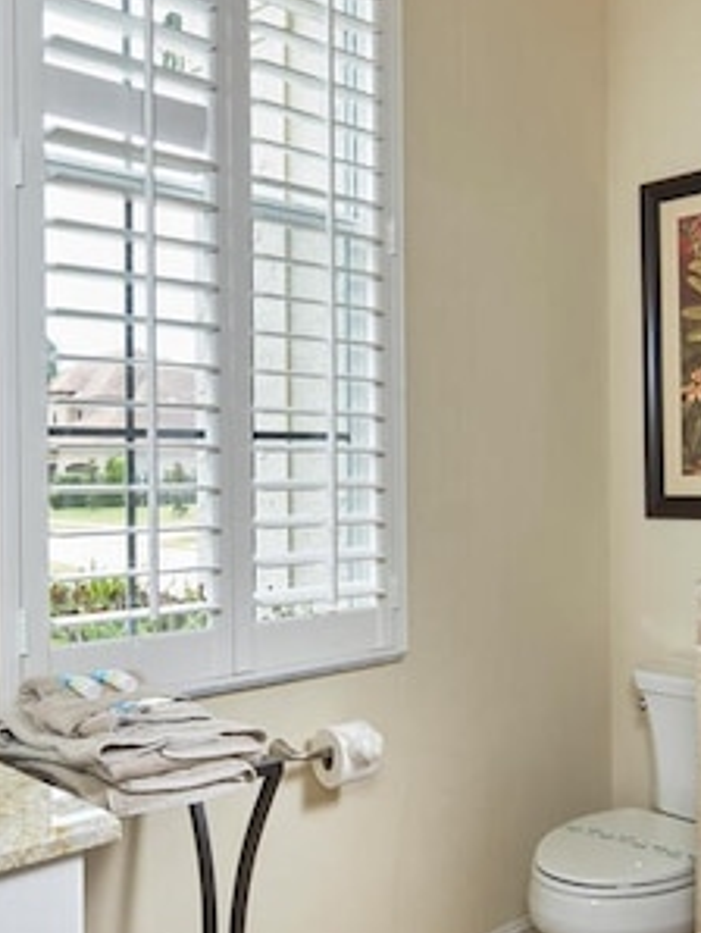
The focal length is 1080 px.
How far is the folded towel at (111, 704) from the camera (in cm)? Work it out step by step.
Edge pixels: (19, 717), (197, 703)
Physical size ≈ 26.4 cm
Size in pixels = sqrt((197 - 19)^2 + (717 - 703)^2) = 179 px
Distance = focal length * physical size / size in pixels = 1080 * 26.4 / 179 = 159.3 cm
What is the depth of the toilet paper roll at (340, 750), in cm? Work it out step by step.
Edge pixels: (312, 767), (383, 736)
Physical size ≈ 15.5 cm
Size in pixels = sqrt((383 - 312)^2 + (767 - 736)^2) = 77 px
Distance = focal length * physical size / size in pixels = 1080 * 15.5 / 77 = 217.4 cm
